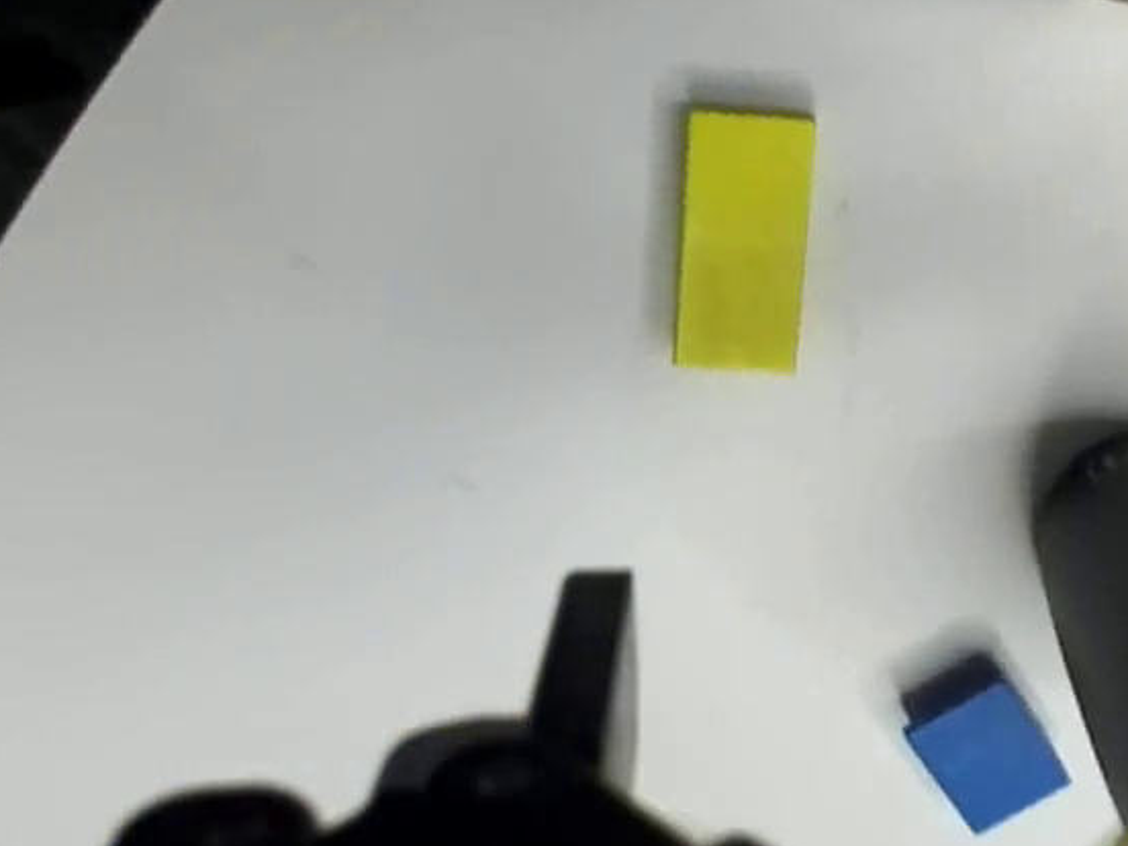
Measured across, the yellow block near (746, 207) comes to 2.9 centimetres.
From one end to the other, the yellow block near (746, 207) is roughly 5.8 centimetres.
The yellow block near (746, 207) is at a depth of 34.2 centimetres.
